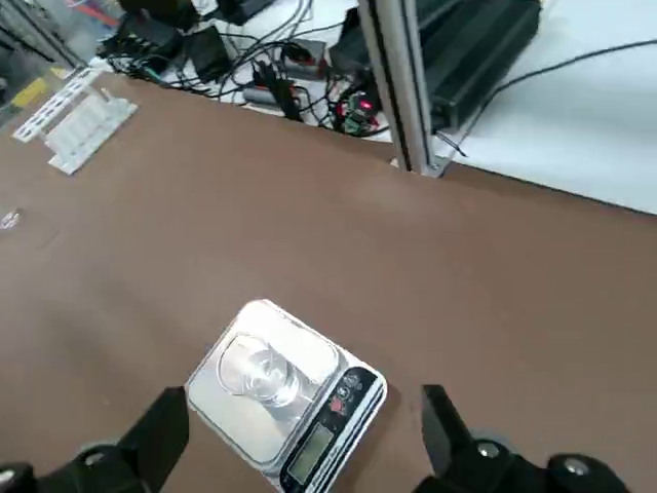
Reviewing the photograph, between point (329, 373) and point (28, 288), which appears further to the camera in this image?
point (28, 288)

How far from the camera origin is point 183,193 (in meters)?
0.703

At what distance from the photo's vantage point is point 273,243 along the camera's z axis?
0.576m

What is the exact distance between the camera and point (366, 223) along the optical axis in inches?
21.38

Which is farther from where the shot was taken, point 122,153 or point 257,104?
point 122,153

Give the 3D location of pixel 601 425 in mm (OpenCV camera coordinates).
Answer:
(240, 157, 348)

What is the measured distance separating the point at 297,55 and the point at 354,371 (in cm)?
61.8

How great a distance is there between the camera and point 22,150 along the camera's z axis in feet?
3.275

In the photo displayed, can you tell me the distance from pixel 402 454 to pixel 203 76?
851mm

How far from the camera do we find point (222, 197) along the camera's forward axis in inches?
26.14

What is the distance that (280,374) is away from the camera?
414 millimetres

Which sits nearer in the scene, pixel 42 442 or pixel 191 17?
pixel 42 442

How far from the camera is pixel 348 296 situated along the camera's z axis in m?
0.494

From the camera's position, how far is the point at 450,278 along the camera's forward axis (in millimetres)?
465

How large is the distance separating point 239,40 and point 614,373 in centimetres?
98.0

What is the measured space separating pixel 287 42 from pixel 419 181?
42.6 cm

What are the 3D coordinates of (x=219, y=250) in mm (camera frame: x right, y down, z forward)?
(-168, 3, 604)
